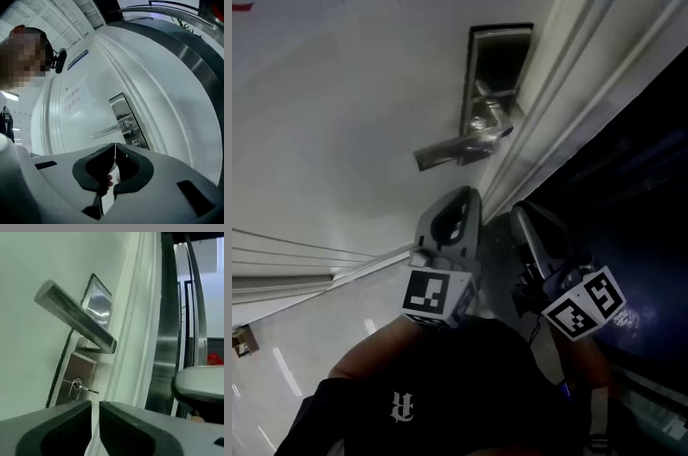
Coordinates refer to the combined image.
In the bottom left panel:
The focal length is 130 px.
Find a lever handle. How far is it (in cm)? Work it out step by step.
Pixel: (73, 316)
Opposite edges: (71, 327), (85, 310)
Apparent span = √((85 − 71)² + (327 − 310)²) = 22 px
Actual span ≈ 2.3 cm
Distance from the camera = focal length × actual span ÷ apparent span = 130 × 2.3 ÷ 22 = 13.6 cm
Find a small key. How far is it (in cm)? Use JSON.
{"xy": [79, 387], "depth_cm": 20.4}
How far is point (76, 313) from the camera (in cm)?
13.2
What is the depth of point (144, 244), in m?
0.385
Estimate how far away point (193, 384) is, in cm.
8.6
